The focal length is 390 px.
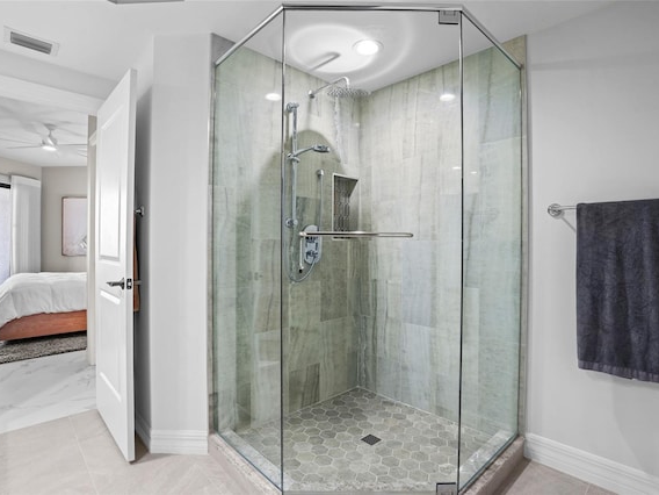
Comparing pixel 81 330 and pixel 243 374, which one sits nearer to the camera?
pixel 243 374

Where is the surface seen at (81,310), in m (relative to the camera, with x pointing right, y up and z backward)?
(-2.82, -0.72, -4.46)

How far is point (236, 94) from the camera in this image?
1995 millimetres

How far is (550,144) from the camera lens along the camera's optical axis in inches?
78.5

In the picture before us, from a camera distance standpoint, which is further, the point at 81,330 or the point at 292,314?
the point at 81,330

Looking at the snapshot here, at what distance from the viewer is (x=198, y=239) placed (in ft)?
6.98

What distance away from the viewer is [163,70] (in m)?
2.13

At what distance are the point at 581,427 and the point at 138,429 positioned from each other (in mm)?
2438

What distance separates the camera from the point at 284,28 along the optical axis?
1.69 metres

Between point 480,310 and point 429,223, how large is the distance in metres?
0.55

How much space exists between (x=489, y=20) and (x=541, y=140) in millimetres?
663

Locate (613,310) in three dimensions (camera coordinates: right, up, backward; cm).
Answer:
(129, -29, -173)

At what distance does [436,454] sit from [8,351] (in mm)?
4183

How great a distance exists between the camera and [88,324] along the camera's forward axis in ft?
11.5

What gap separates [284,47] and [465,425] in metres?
1.94

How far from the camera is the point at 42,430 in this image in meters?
2.36

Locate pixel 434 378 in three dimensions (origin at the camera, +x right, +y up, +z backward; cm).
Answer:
(60, -74, -219)

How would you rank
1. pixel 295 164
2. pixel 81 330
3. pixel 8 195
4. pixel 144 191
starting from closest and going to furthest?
1. pixel 295 164
2. pixel 144 191
3. pixel 81 330
4. pixel 8 195

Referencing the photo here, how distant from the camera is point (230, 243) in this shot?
2.04m

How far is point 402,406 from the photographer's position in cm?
230

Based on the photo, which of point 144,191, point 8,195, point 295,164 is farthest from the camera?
point 8,195

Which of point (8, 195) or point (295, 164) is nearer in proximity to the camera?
point (295, 164)

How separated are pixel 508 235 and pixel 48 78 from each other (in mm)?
2950
